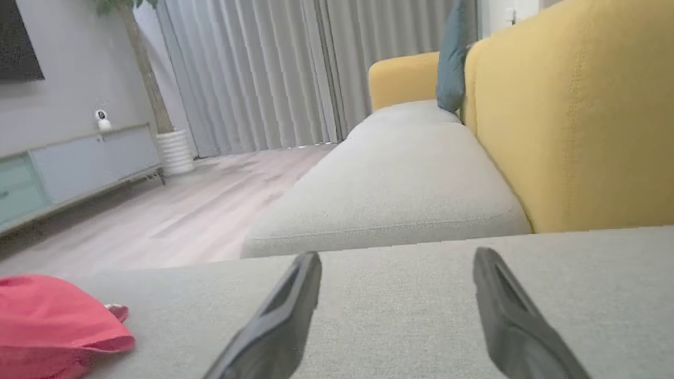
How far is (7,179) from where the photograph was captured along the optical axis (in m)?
2.165

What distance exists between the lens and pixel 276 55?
390.6cm

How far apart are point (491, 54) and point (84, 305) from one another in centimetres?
115.6

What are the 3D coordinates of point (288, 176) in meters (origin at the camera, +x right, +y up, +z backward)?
(-0.336, 0.084, -2.793)

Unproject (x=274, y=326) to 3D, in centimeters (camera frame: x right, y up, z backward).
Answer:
(-1.3, -2.9, -8.0)

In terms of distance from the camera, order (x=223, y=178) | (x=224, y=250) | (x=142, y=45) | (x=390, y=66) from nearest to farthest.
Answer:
(x=224, y=250)
(x=390, y=66)
(x=223, y=178)
(x=142, y=45)

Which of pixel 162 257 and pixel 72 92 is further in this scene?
pixel 72 92

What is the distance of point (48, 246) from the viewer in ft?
7.183

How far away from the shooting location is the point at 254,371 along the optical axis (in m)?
0.070

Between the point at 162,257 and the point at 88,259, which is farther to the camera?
the point at 88,259

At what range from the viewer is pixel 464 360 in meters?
0.256

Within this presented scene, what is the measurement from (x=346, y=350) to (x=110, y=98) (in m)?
3.648

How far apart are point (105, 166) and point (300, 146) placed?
1774mm

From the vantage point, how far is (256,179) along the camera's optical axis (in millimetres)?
2872

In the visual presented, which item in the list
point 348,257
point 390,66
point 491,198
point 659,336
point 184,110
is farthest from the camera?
point 184,110

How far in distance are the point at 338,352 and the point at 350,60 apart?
371.0cm

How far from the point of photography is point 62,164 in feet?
8.063

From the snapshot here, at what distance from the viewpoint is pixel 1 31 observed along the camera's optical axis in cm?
252.7

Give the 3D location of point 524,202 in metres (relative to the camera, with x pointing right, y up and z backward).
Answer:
(0.360, -0.024, -0.690)

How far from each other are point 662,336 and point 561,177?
1.159 ft

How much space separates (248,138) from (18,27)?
1.930 meters

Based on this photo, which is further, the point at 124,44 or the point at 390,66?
the point at 124,44

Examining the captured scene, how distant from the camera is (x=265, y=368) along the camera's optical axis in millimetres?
72
